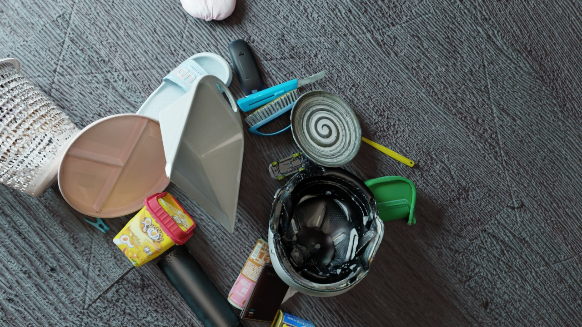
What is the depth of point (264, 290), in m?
0.870
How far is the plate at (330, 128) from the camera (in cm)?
90.8
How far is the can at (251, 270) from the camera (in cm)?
89.2
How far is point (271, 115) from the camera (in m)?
0.888
